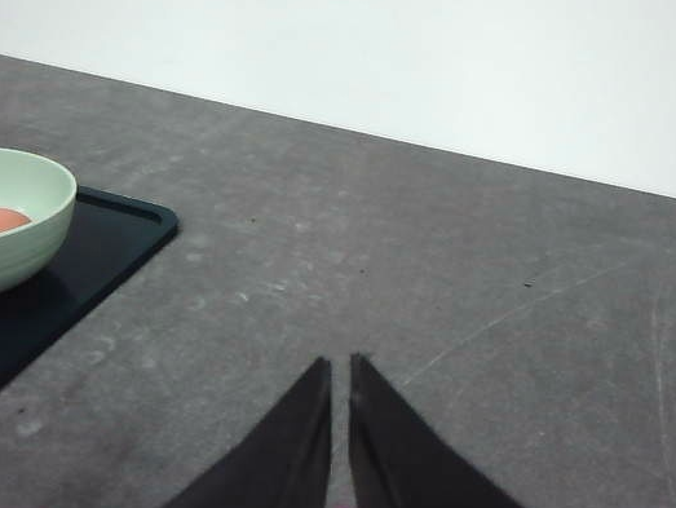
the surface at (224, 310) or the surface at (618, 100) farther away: surface at (618, 100)
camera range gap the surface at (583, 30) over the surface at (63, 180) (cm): 25.9
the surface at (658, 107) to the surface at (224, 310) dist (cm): 54.0
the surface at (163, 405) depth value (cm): 29.7
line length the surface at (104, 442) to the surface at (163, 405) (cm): 3.3
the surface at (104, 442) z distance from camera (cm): 27.3
